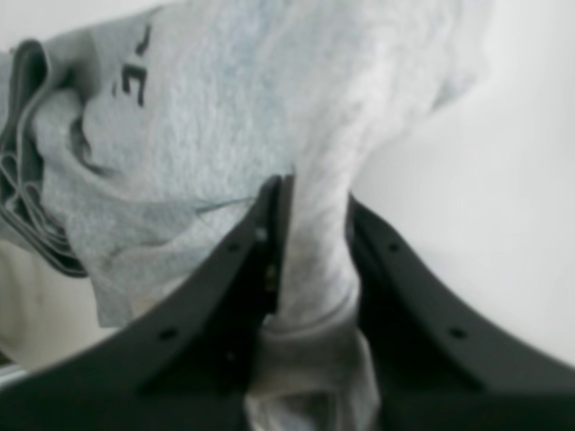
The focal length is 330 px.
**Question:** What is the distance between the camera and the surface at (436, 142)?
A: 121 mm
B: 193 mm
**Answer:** A

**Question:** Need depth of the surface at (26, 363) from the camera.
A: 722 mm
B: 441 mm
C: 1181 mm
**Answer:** B

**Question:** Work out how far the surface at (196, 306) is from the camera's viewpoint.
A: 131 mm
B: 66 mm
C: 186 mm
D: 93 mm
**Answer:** B

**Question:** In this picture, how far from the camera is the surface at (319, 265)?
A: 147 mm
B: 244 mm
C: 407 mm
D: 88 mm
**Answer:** D

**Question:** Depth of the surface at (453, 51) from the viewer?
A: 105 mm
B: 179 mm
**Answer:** A

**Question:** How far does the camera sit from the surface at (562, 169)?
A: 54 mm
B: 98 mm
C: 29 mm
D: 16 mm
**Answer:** B

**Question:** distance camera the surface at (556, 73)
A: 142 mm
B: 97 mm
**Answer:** B

